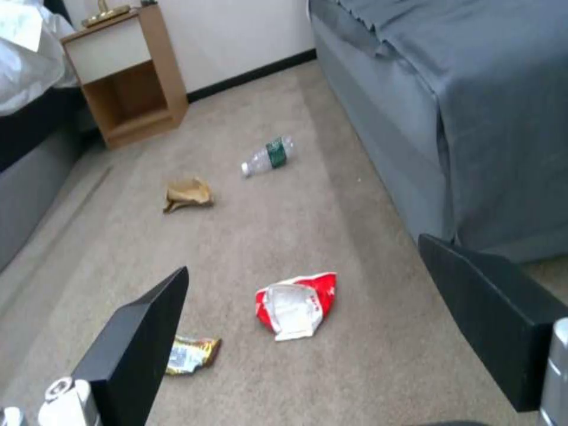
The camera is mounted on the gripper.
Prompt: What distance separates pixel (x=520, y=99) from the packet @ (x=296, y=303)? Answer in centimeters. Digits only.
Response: 37.6

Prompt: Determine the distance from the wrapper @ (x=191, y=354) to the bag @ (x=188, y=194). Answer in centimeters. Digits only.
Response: 45.1

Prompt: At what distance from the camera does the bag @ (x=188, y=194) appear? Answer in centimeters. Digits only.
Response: 88.5

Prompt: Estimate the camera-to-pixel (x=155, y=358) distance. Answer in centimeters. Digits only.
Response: 9.5

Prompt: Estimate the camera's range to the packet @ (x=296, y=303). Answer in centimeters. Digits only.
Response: 51.5

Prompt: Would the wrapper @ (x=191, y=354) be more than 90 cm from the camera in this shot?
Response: No

